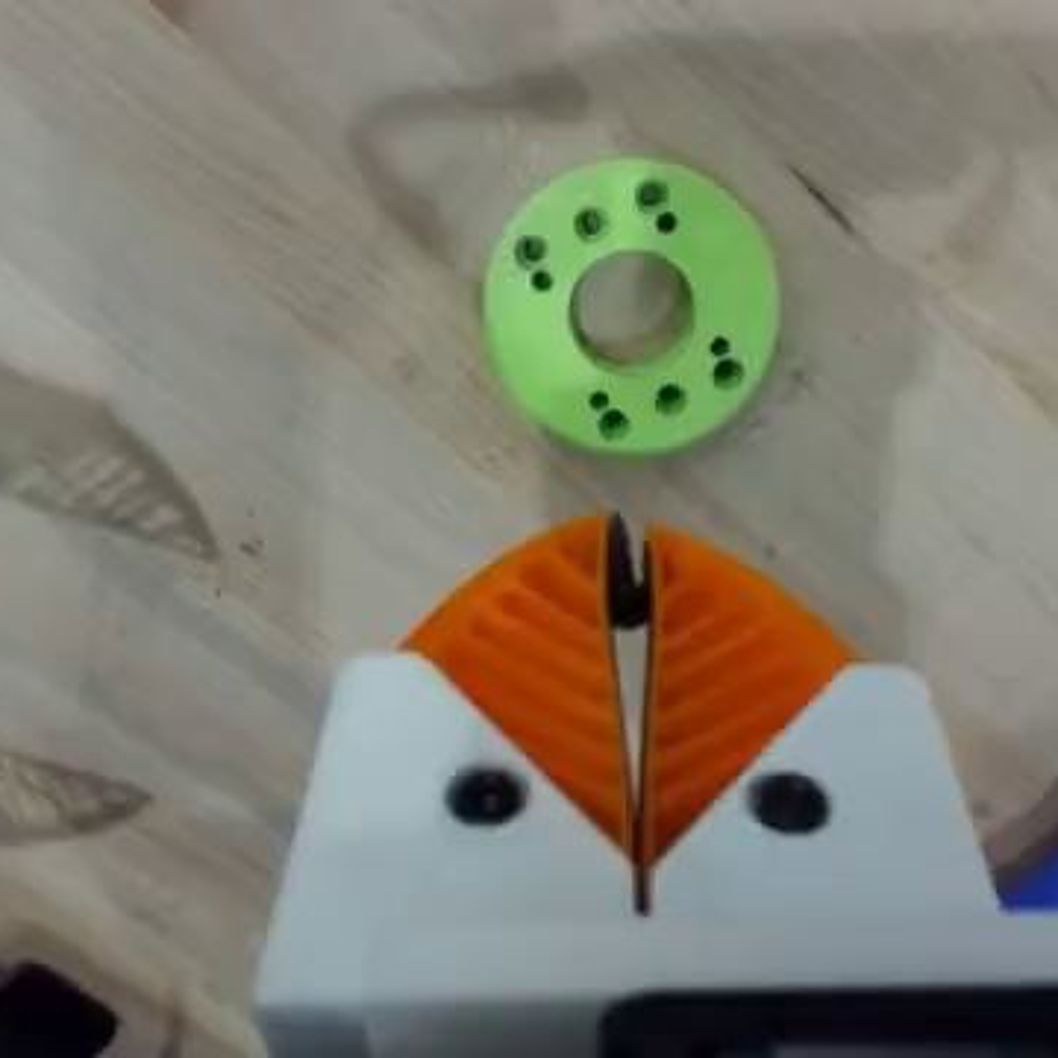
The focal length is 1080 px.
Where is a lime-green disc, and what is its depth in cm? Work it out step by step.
Position in the image: (633, 310)
Edges: (483, 307), (777, 307)
Apparent size = 777 - 483 = 294 px
Real size ≈ 8.7 cm
Depth = focal length * real size / apparent size = 1080 * 8.7 / 294 = 32.0 cm
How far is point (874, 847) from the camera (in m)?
0.109
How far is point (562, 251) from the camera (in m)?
0.312
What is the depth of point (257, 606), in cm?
37.0
